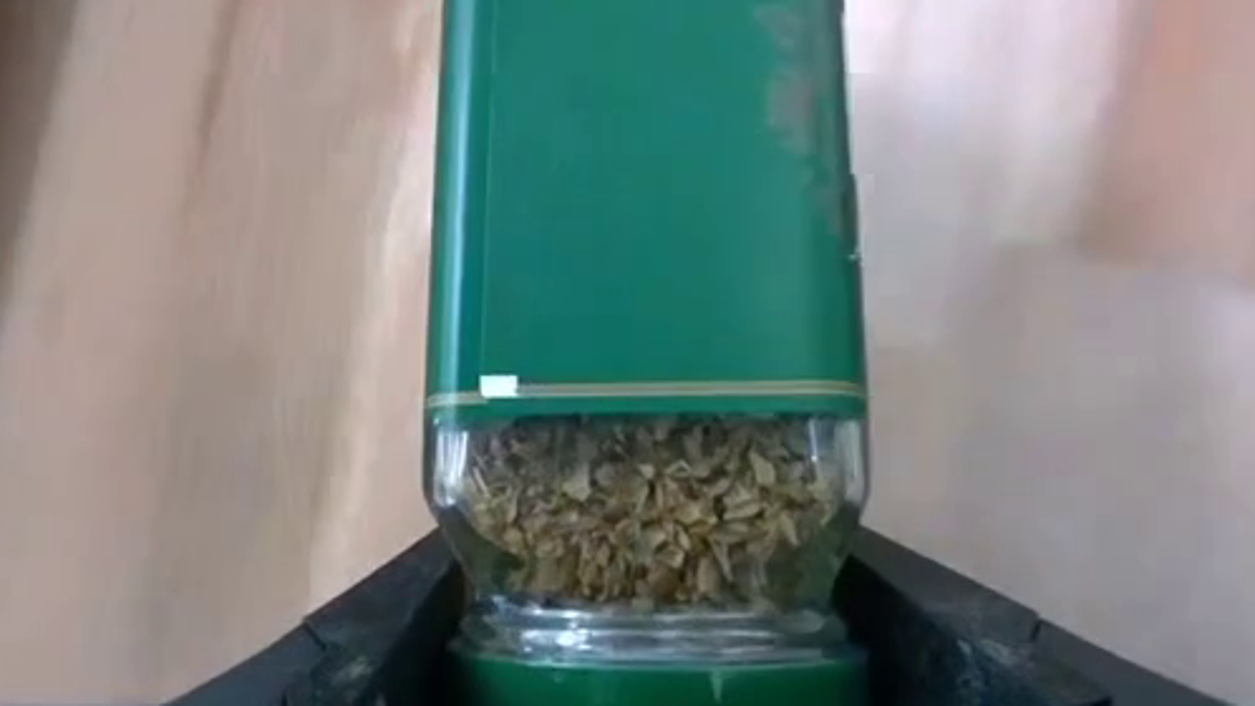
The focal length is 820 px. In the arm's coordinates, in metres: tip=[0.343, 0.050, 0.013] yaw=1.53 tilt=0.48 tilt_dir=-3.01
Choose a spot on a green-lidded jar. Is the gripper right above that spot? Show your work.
Green-lidded jar: pixel (643, 445)
Going straight down, the gripper lands at: (633, 554)
Error right in the picture ≈ 0.002 m
Error up in the picture ≈ 0.012 m
Picture right, in the arm's axes = (cos(yaw), sin(yaw)) = (cos(1.53), sin(1.53)) = (0.041, 0.999)
Picture up, in the arm's axes = (-sin(yaw), cos(yaw)) = (-0.999, 0.041)
Move = error right × picture right + error up × picture up = 0.002 × (0.041, 0.999) + 0.012 × (-0.999, 0.041) = (-0.012, 0.002) m
Goal = tip + move = (0.343, 0.050) + (-0.012, 0.002) = (0.331, 0.052) m
Distance to move = √((-0.012)² + 0.002²) = 0.012 m
Lined up (within 0.02 m)? 0.012 < 0.02, so yes
